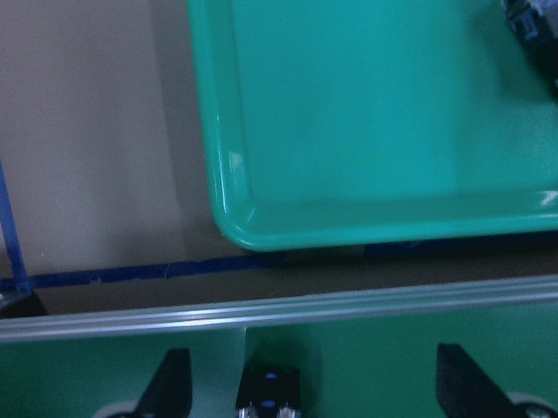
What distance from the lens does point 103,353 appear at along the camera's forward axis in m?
0.208

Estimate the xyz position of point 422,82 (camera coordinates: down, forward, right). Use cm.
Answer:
(-7.5, 24.2, 8.3)

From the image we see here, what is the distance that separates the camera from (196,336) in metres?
0.205

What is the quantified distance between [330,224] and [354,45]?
0.352 feet

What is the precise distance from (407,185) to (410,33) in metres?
0.091

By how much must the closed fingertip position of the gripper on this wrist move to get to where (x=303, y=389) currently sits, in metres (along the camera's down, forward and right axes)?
(0.035, 0.050, -0.001)

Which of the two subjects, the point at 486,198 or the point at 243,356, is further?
the point at 486,198

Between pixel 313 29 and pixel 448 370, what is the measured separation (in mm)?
195

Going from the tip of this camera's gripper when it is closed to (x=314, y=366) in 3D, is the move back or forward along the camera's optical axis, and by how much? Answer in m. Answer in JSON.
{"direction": "forward", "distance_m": 0.047}

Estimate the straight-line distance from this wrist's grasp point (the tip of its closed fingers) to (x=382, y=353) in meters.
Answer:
0.061

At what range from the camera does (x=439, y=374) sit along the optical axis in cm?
14.3

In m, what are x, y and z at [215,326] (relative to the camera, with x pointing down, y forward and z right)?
(0.061, 0.203, -0.034)

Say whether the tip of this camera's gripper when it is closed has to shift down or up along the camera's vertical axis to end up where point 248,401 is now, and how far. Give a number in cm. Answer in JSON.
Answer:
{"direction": "down", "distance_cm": 3.4}

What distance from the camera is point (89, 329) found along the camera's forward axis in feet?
0.685

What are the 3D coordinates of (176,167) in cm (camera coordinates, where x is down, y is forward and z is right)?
(-2.5, 26.0, -6.9)

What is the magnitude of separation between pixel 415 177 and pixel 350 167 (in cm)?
4.1

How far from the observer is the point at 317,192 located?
256 millimetres

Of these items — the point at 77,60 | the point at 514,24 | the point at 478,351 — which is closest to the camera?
the point at 478,351

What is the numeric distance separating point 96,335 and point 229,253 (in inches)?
3.65

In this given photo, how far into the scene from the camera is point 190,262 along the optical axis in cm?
27.0

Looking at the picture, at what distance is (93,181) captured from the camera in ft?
0.867

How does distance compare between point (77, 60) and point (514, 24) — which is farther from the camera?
point (77, 60)

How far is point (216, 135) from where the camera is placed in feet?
0.753

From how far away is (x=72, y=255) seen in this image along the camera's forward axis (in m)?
0.274

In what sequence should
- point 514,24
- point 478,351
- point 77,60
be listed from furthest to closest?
point 77,60
point 514,24
point 478,351

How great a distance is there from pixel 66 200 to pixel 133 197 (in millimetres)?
46
